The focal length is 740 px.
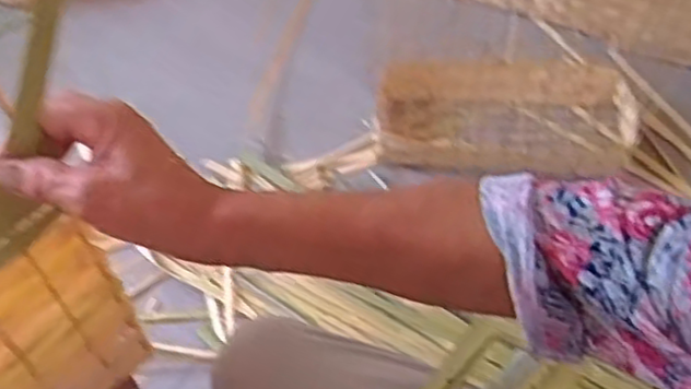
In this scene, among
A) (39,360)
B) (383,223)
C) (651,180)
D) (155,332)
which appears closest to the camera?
(383,223)

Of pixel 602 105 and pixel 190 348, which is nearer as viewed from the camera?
pixel 190 348

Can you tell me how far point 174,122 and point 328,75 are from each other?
0.31 metres

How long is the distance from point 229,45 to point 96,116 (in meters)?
1.11

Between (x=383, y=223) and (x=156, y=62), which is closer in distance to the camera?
(x=383, y=223)

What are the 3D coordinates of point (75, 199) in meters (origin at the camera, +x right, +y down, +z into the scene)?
(-0.142, 0.003, 0.386)

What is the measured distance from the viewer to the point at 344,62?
1.47 meters

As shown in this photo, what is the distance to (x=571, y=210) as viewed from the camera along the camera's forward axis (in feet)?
1.17

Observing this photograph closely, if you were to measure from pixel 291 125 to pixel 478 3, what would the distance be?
47.9cm

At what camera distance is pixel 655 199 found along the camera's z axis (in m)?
0.35

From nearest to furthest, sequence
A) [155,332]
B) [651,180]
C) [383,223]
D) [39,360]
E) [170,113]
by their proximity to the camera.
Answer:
[383,223], [39,360], [155,332], [651,180], [170,113]

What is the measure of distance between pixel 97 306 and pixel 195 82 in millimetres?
954

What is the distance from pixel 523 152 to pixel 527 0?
388mm

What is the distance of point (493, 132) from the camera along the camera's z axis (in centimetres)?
130.5

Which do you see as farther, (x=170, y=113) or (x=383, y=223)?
(x=170, y=113)

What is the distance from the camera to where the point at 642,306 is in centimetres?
33.4

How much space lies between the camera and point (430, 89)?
4.393ft

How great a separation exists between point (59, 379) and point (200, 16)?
42.53 inches

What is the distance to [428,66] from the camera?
133.1 cm

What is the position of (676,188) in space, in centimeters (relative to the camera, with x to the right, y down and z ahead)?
(53.4, -1.0, 118.7)

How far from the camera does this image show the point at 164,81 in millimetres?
1427

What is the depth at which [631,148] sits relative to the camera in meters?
1.21

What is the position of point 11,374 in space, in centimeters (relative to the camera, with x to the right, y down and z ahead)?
(-22.2, 11.9, 48.8)
